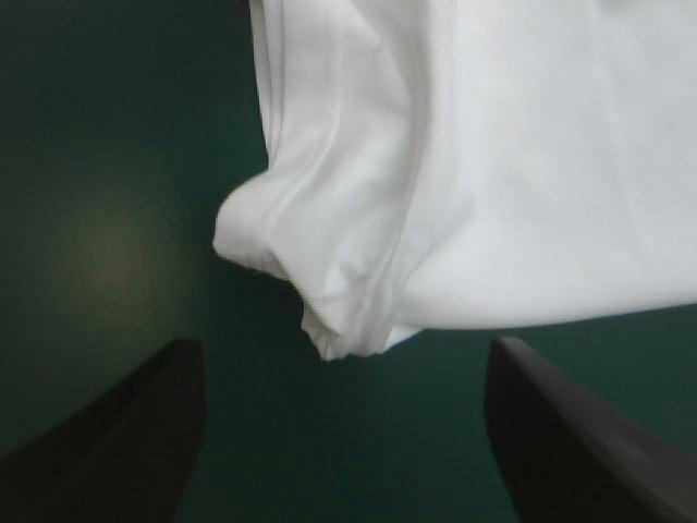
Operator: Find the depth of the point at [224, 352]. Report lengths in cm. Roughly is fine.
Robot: 23
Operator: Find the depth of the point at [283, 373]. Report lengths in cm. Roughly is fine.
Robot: 23
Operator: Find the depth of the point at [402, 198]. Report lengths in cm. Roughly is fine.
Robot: 20
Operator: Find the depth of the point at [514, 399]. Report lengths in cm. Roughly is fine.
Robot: 10
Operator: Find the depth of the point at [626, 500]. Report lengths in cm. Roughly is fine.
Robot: 7
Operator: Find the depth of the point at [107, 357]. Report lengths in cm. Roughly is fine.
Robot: 23
